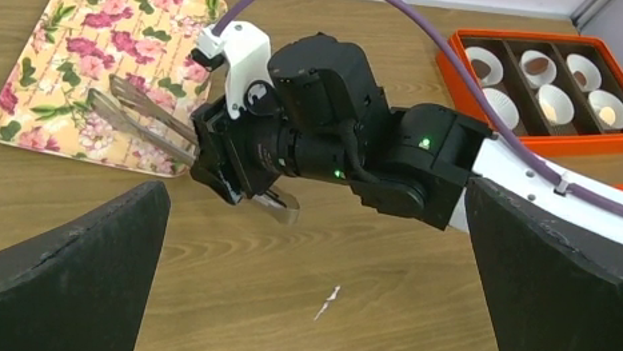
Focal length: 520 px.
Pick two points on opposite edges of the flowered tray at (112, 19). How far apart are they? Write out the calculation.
Actual span: about 21.3 cm
Edge pixels: (25, 46), (206, 94)
Span in pixels = sqrt((206 - 25)^2 + (94 - 46)^2) = 187 px
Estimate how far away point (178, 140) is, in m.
0.599
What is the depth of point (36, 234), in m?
0.501
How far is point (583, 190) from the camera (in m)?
0.327
